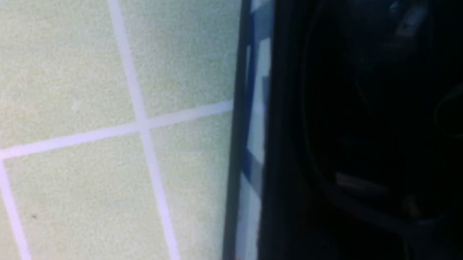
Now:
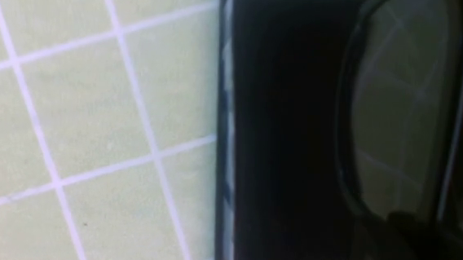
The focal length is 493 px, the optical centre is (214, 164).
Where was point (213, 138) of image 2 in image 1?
[227, 106]
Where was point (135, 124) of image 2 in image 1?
[115, 76]
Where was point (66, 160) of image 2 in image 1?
[10, 123]
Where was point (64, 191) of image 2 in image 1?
[6, 168]
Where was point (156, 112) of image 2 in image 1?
[147, 60]
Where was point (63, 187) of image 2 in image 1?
[5, 162]
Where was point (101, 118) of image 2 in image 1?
[65, 64]
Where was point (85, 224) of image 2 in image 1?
[34, 216]
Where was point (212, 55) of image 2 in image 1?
out of view
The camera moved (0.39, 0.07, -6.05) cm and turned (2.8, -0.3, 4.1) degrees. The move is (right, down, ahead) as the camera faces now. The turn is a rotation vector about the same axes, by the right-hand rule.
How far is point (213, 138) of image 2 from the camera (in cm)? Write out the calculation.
Match in image 1: (227, 106)
Lens distortion: small
Corrected for the turn = (227, 106) rotated by (-2.8, 0.3, -4.1) degrees = (226, 129)
Parallax in x = 226 - 213 = 13 px
Pixels from centre = 226 - 214 = 12 px
Depth = (focal length * move right - pixels from centre * move ahead) / parallax = (493 * 0.39 - 12 * (-6.05)) / 13 = (192.27 - (-72.6)) / 13 = 264.87 / 13 = 20.4 cm
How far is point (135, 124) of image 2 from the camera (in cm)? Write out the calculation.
Match in image 1: (115, 76)
Lens distortion: small
Corrected for the turn = (115, 76) rotated by (-2.8, 0.3, -4.1) degrees = (113, 108)
Parallax in x = 113 - 135 = -22 px
Pixels from centre = 113 - 214 = -101 px
Depth = (focal length * move right - pixels from centre * move ahead) / parallax = (493 * 0.39 - (-101) * (-6.05)) / (-22) = (192.27 - 611.05) / (-22) = -418.78 / (-22) = 19.0 cm
